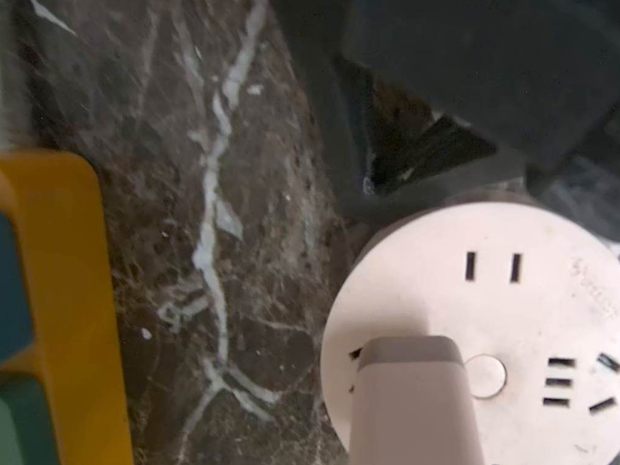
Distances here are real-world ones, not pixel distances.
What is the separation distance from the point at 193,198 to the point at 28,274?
4.9cm

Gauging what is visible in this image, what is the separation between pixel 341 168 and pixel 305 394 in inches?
3.56

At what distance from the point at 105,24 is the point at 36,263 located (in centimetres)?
7.2

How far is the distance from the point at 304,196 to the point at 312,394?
0.072 metres

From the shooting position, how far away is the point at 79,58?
161 millimetres

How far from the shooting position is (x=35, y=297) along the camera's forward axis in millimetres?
145

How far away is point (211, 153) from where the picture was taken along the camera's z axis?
0.155 meters

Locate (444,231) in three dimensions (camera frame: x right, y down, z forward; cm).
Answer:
(3.7, 0.0, 10.9)

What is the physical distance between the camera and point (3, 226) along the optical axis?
0.137 m

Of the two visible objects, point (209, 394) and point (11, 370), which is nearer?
point (11, 370)

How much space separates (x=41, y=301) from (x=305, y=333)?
79mm

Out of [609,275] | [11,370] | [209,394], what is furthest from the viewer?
[209,394]

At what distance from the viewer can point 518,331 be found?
0.106 m

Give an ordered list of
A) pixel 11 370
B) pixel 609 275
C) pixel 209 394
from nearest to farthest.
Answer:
pixel 609 275, pixel 11 370, pixel 209 394

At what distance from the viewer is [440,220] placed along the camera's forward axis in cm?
10.9

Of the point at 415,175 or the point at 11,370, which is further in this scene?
the point at 11,370

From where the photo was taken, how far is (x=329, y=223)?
14.7 cm

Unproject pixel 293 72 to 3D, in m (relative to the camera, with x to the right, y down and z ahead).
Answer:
(-0.003, -0.047, 0.142)

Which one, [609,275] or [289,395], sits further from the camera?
[289,395]

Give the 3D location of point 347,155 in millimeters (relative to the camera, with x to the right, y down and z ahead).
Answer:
(10, -18, 106)

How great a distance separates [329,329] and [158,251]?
0.246ft

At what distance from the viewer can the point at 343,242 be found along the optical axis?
147mm

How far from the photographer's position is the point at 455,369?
85 millimetres
